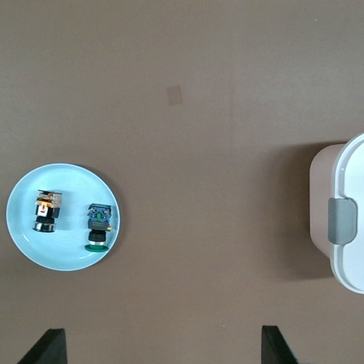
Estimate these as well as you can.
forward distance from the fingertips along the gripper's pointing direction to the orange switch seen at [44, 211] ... 36.7 cm.
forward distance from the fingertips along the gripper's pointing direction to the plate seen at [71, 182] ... 39.9 cm.
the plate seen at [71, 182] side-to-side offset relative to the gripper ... 18.6 cm left.
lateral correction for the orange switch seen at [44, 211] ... Left.
